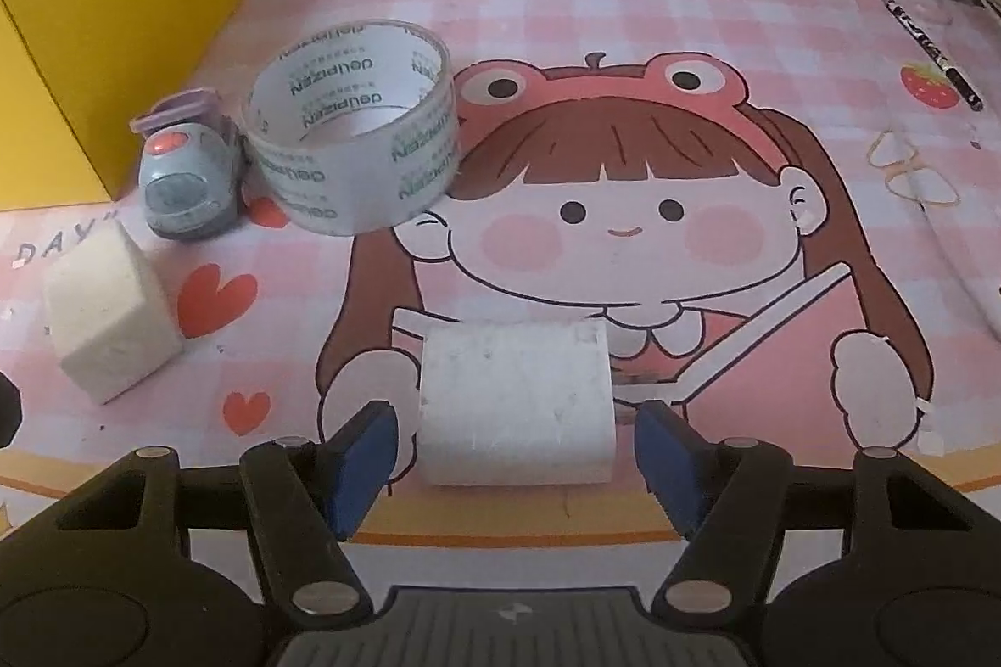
Give me the range from the camera to the white foam block located at (516, 402). [cm] A rough figure will do.
~16 centimetres
the white foam block located at (516, 402) how wide
[cm] A rough figure will do.
~5 centimetres
